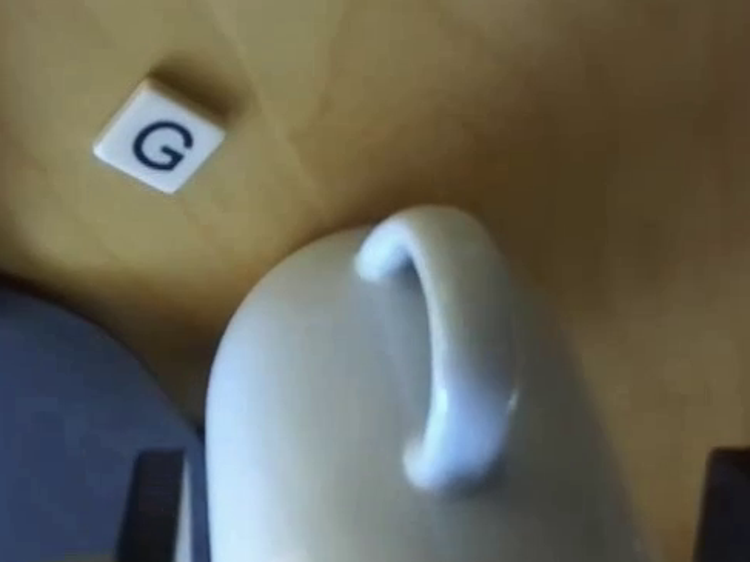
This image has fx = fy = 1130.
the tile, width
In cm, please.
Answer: ~1.8 cm
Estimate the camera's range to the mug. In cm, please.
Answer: ~19.0 cm
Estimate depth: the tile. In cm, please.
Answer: ~20.4 cm
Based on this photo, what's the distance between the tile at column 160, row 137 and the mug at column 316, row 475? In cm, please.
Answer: ~6.7 cm
